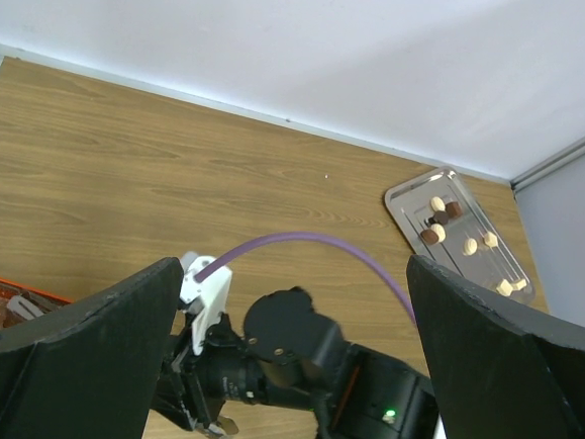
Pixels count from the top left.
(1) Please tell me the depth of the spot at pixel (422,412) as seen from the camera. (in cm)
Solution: 29.6 cm
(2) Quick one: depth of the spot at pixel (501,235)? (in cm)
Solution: 90.6 cm
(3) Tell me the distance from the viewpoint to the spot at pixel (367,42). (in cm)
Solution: 64.5 cm
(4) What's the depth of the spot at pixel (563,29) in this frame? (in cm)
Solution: 63.3 cm
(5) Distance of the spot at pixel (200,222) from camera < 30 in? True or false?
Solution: True
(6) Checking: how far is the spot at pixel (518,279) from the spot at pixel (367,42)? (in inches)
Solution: 23.9 in
